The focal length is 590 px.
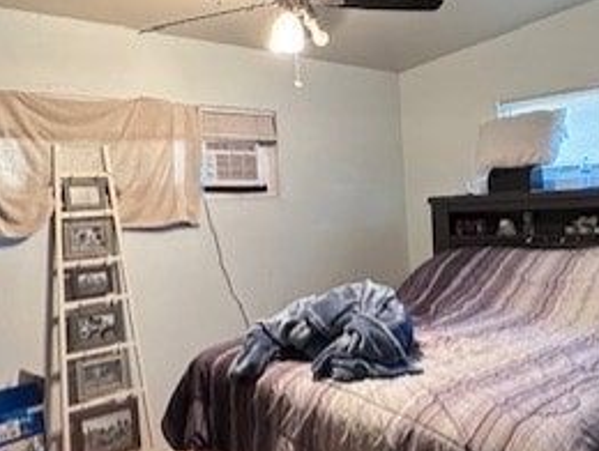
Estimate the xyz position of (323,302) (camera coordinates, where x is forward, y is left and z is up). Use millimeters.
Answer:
(2416, -117, -313)

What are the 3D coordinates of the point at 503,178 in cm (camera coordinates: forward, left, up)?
(349, -128, 30)

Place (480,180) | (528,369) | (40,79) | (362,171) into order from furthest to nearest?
(362,171)
(480,180)
(40,79)
(528,369)

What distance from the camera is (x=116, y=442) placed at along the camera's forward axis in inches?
124

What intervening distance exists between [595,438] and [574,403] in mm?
161

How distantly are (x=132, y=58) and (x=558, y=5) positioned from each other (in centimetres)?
248

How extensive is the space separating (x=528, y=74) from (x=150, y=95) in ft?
7.66

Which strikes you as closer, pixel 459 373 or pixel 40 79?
pixel 459 373

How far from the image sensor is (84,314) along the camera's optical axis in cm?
318

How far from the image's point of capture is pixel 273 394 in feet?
7.02

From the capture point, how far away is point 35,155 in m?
3.04

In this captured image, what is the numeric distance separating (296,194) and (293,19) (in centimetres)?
185

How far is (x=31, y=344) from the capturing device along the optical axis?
304 centimetres

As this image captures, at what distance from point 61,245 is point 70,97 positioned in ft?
2.45

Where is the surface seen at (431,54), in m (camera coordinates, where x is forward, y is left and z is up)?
(4.11, -0.98, 1.24)

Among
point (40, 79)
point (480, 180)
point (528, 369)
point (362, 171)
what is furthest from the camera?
point (362, 171)

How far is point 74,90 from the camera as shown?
315 cm

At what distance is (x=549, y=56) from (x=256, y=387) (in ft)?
8.95

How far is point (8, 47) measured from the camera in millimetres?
2963

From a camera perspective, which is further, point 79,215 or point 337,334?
point 79,215

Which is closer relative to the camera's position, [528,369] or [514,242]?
[528,369]

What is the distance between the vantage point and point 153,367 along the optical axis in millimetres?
3415

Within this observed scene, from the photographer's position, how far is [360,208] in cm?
432
